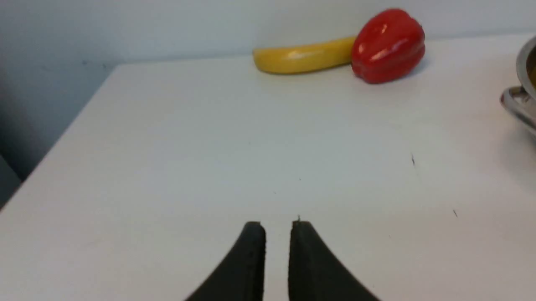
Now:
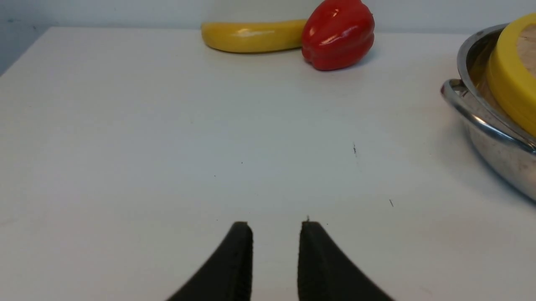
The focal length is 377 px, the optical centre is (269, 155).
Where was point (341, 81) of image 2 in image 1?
[394, 94]
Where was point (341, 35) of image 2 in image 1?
[391, 49]
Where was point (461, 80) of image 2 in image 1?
[522, 86]
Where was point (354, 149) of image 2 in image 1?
[412, 162]
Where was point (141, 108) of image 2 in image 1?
[204, 135]
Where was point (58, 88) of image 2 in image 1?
[130, 121]
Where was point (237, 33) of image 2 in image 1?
[287, 56]
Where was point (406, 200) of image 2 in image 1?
[471, 211]
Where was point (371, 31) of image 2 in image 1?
[422, 43]
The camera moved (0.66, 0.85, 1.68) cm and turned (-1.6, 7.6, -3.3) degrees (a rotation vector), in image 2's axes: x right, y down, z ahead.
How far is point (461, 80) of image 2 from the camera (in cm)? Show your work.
Match in image 1: (522, 86)
Lens distortion: small
Without the rotation = (522, 86) rotated by (1.6, -7.6, 3.3) degrees = (460, 93)
Shift in y = 93 − 80 = 13 px
Pixels from centre = 93 − 155 = -62 px
Depth = (focal length × move down − pixels from centre × move ahead) / shift = (377 × 0.85 − (-62) × 1.68) / 13 = (320.45 − (-104.16)) / 13 = 424.61 / 13 = 32.7 cm
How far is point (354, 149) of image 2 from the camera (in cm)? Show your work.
Match in image 1: (412, 162)
Lens distortion: small
Without the rotation = (412, 162) rotated by (1.6, -7.6, 3.3) degrees = (357, 158)
Shift in y = 158 − 149 = 9 px, too small to triangulate
Depth ≈ 36.1 cm
